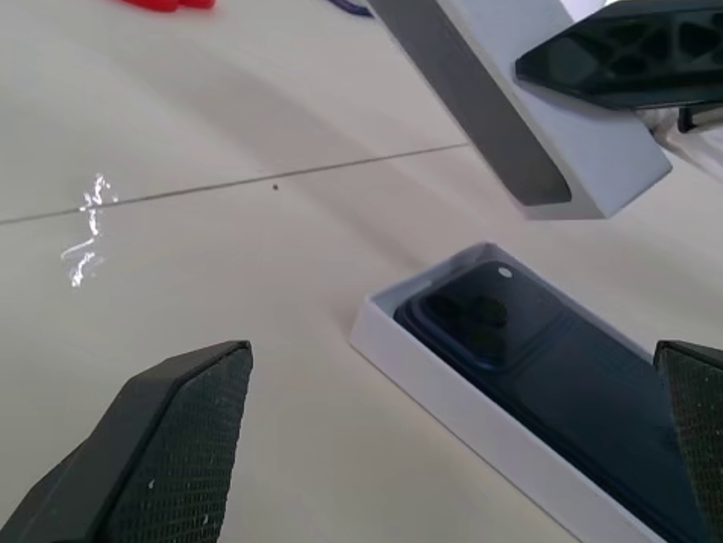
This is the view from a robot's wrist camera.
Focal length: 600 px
Which of the two, the surface at (616, 354) or the surface at (414, 422), is further from the camera? The surface at (616, 354)
Which of the two, the surface at (572, 428) or the surface at (499, 275), is further from the camera? The surface at (499, 275)
Which of the two, the surface at (529, 178) or the surface at (547, 129), is further from the camera? The surface at (529, 178)
I want to know how far the surface at (449, 505) is from the camera. 6.5 inches
